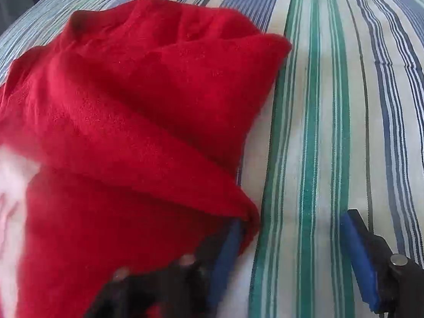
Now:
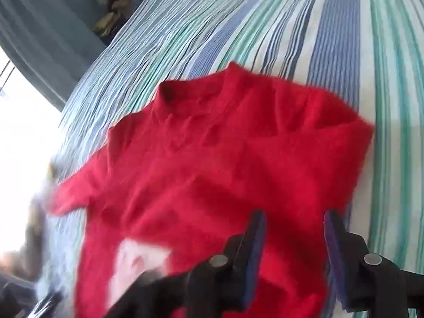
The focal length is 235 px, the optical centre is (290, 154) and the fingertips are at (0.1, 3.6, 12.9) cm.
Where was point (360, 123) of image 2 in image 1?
[266, 36]
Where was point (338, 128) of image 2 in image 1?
[242, 39]
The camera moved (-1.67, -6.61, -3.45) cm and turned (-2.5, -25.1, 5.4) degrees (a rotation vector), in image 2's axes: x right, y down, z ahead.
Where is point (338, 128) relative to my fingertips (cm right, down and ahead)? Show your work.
Same point in image 1: (242, 39)
Lens distortion: too large to triangulate
Depth by eye: about 17.1 cm
Right of the camera = (x - centre x) * depth / focal length = (338 - 290) * 17.1 / 235 = 3.5 cm
Down from the camera = (y - centre y) * depth / focal length = (128 - 154) * 17.1 / 235 = -1.9 cm
From the fingertips = (right, down, depth) - fingertips = (3.5, -1.9, 17.1) - (0.1, 3.6, 12.9) = (3.4, -5.5, 4.2) cm
Between the fingers? no
